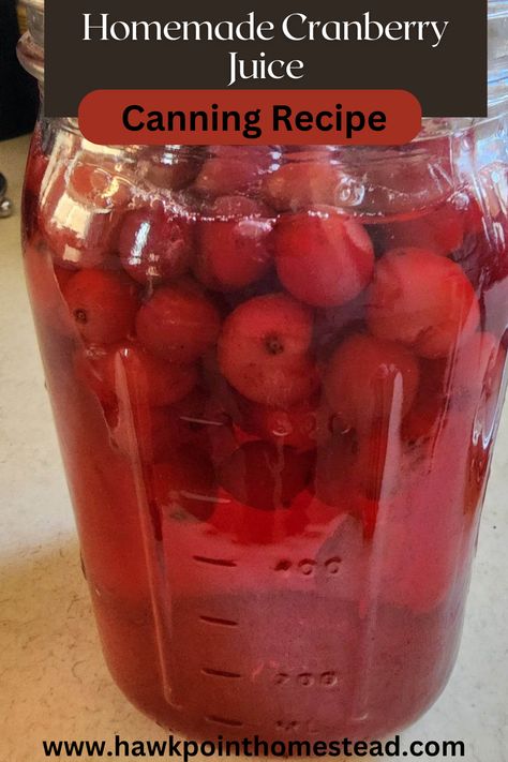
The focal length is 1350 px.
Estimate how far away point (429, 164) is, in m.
0.260
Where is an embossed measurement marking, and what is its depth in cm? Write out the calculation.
Location: (309, 566)
Opposite edges: (273, 567), (340, 566)
Apparent span = sqrt((340 - 273)^2 + (567 - 566)^2) = 67 px
Real span: about 1.4 cm
Distance = focal length * real span / apparent span = 1350 * 1.4 / 67 = 28.2 cm
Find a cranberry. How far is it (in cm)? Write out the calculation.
Location: (134, 376)
Opposite edges: (77, 365), (193, 386)
Apparent span = sqrt((193 - 77)^2 + (386 - 365)^2) = 118 px
Real span: about 2.3 cm
Distance = focal length * real span / apparent span = 1350 * 2.3 / 118 = 26.3 cm
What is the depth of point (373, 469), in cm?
27.5
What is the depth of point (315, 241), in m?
0.249
